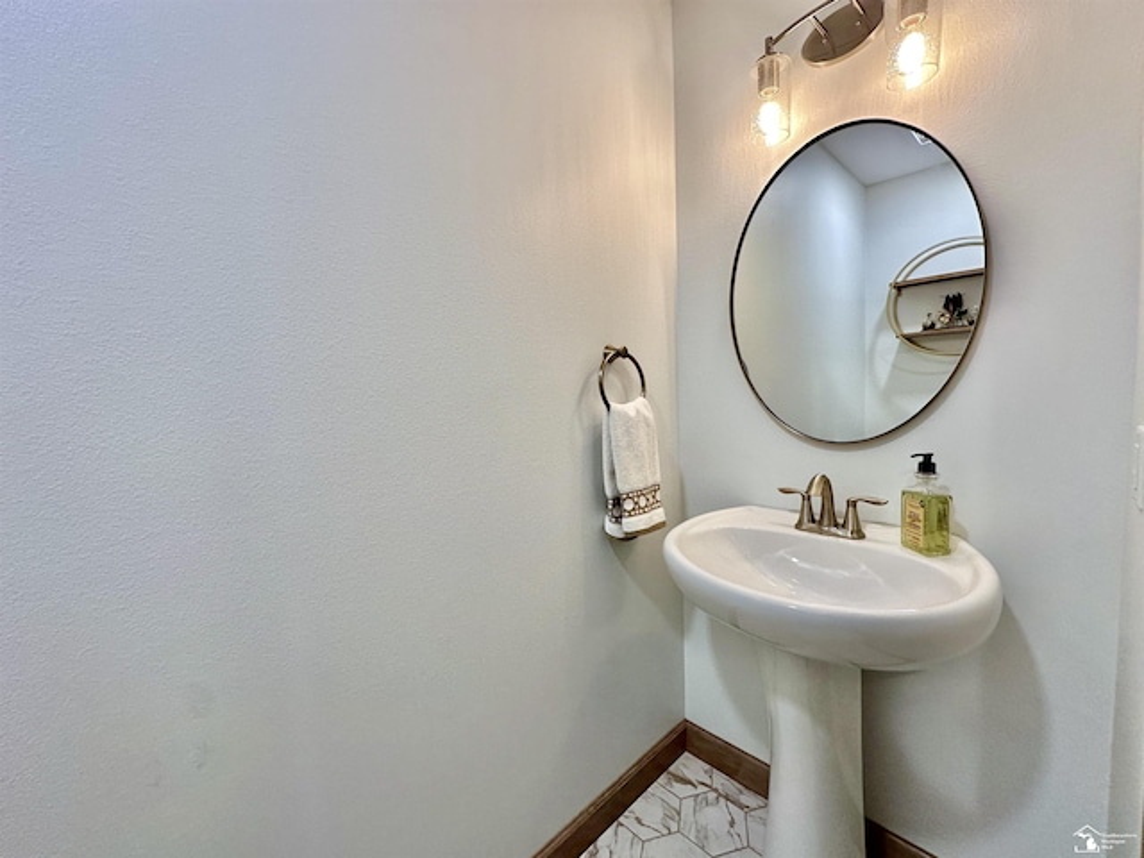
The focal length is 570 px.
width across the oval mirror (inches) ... 20.2
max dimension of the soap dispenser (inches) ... 7.3
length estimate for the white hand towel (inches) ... 11.4
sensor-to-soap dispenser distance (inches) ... 39.7
